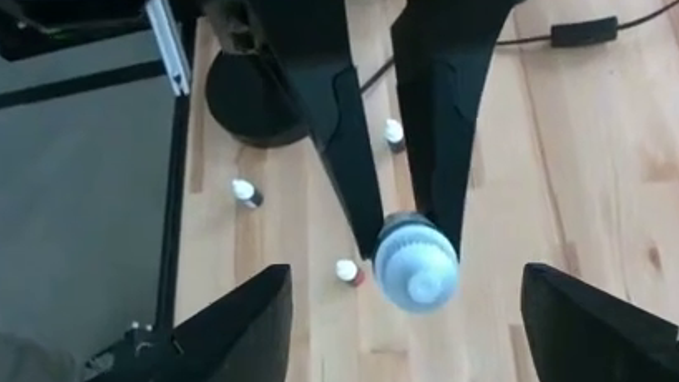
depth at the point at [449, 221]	13 cm.
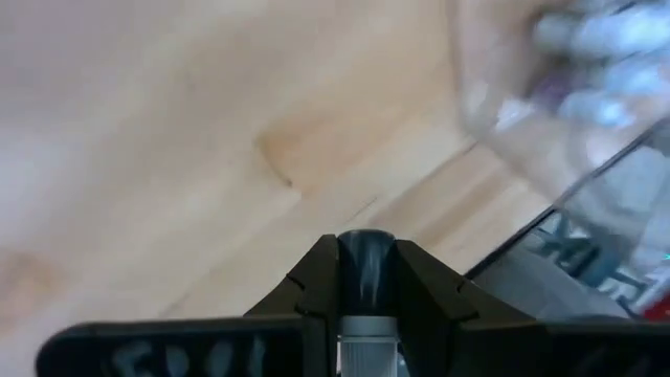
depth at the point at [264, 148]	14 cm.
